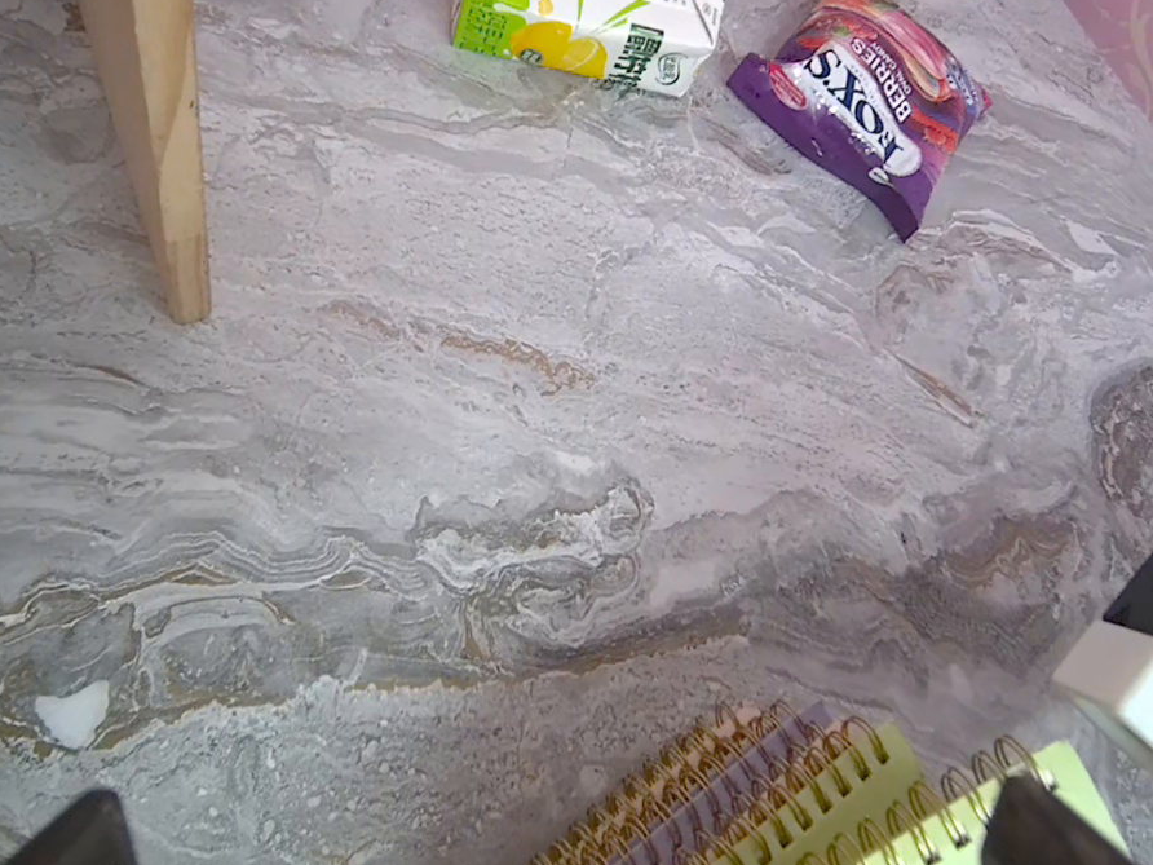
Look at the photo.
### The purple snack packet: how wide? Answer in inches. Digits only.
4.4

### Depth to the small green-white carton, please. Answer in inches. Digits only.
17.5

### Give me the depth of the purple snack packet. Answer in inches. Digits only.
19.4

